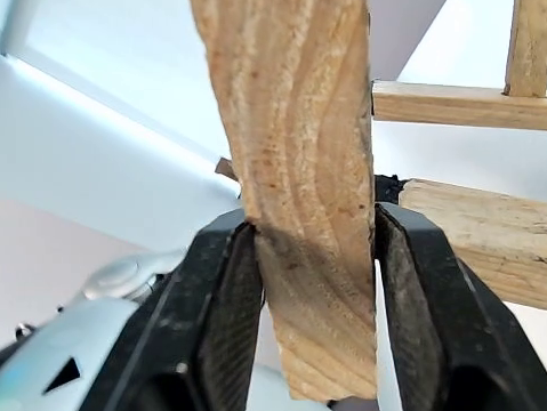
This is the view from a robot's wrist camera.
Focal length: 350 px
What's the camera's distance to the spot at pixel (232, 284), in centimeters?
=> 7.2 cm.
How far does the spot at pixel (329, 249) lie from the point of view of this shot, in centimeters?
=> 8.5 cm.
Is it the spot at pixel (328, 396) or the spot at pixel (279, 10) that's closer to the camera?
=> The spot at pixel (279, 10).
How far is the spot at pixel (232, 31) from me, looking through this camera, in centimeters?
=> 7.1 cm.
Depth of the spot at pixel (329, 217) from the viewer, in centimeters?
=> 8.1 cm.
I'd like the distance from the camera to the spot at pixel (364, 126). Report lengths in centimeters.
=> 7.3 cm.
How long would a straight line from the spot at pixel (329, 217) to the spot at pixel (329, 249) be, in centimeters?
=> 0.9 cm.
